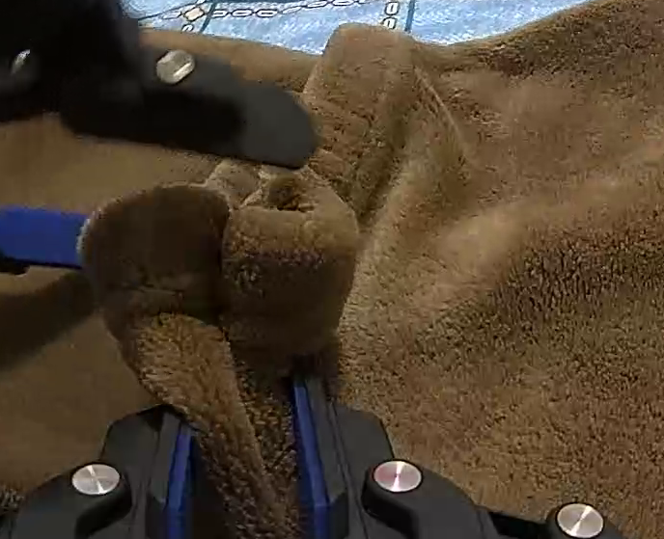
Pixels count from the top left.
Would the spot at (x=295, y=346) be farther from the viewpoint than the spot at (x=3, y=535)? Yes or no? Yes.
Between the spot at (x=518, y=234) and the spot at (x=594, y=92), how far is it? 54 millimetres.
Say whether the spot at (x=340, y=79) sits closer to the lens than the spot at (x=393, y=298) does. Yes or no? No.
